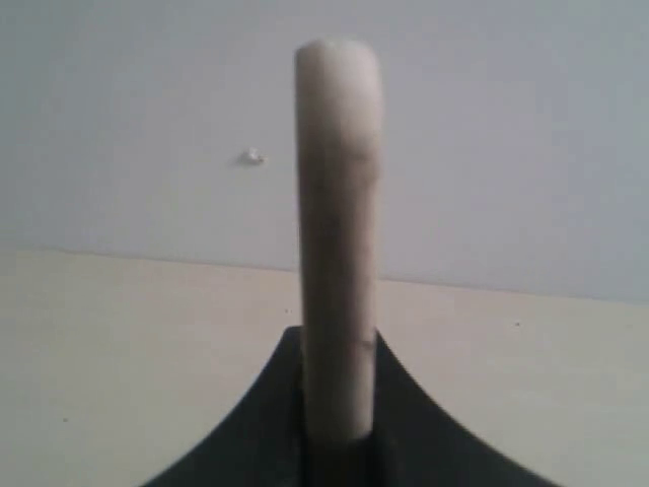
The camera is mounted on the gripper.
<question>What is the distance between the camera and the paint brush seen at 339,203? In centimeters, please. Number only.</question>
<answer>6.4</answer>
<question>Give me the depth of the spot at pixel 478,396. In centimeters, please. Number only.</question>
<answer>39.3</answer>
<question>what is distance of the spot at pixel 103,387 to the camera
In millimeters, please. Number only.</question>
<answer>375</answer>
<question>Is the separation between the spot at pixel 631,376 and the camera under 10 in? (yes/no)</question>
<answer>no</answer>
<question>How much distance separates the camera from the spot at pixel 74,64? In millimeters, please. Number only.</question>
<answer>461</answer>
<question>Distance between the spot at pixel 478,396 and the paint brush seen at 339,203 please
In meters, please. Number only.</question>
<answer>0.375</answer>
